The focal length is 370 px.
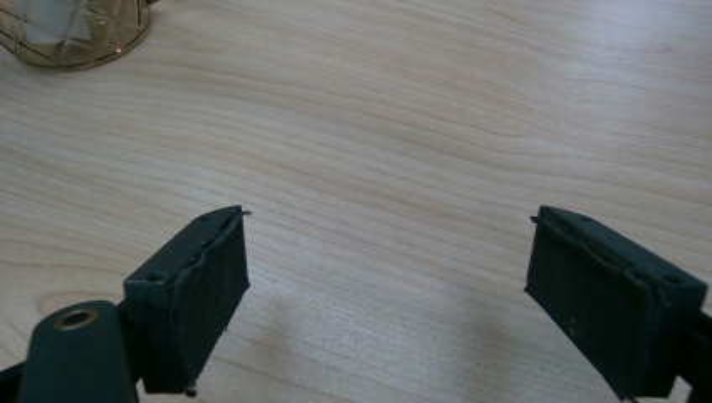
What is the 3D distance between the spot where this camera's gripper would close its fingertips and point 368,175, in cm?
3.6

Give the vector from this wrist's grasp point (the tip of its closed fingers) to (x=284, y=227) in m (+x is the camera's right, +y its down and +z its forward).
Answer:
(-0.034, 0.003, 0.019)

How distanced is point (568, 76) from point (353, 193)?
0.412ft

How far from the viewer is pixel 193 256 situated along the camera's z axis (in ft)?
0.22

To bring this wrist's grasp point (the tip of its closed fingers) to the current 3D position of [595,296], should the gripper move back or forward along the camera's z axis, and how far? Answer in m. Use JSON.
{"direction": "back", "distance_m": 0.042}

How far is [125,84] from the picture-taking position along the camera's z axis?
17.4 cm

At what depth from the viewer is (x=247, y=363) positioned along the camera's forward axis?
0.11 m

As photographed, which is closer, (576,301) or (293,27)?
(576,301)

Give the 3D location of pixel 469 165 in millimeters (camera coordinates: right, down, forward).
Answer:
(46, -14, 146)

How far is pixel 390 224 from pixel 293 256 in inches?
1.42

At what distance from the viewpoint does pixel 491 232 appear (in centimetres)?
13.0

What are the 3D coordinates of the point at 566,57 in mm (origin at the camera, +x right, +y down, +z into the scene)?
(108, -73, 184)

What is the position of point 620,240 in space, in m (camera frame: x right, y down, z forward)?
(0.052, 0.008, 0.071)

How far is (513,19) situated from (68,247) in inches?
9.31

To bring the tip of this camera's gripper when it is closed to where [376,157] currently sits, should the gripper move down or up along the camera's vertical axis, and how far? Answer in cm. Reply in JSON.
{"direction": "up", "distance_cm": 2.5}

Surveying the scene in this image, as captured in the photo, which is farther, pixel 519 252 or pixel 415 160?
pixel 415 160

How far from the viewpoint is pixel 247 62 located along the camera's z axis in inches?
7.20

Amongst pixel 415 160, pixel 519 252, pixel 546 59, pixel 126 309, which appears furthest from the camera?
pixel 546 59

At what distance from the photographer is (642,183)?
141 mm

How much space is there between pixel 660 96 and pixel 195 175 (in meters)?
0.21

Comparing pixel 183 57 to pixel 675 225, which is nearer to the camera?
pixel 675 225

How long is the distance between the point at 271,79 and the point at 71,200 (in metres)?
0.10

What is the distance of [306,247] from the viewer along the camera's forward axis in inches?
5.00

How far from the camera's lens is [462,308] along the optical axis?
4.54 inches

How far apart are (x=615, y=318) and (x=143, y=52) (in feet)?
0.73

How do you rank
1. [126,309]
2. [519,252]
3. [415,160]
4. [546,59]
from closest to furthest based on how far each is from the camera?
1. [126,309]
2. [519,252]
3. [415,160]
4. [546,59]

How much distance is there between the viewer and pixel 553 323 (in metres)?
0.11
